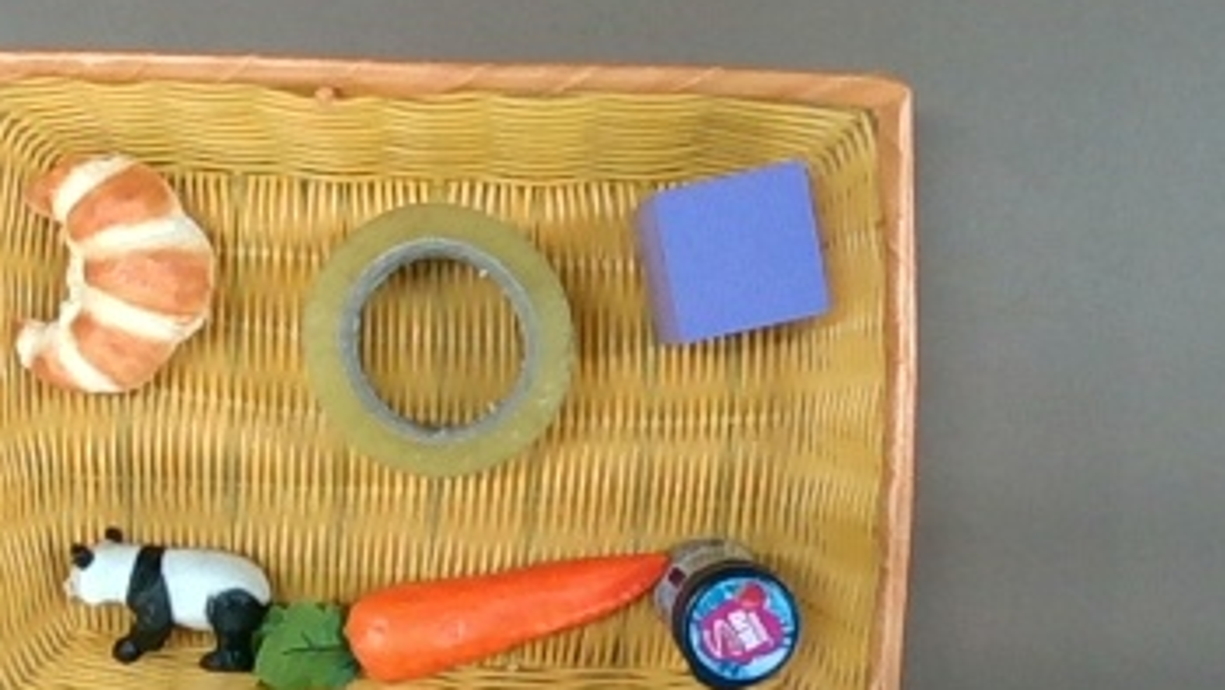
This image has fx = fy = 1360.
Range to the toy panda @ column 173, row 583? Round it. 59 cm
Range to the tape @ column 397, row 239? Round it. 56 cm
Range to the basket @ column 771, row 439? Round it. 60 cm
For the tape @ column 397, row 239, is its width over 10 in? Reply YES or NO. NO
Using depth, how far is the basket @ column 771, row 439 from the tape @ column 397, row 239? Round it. 19 cm
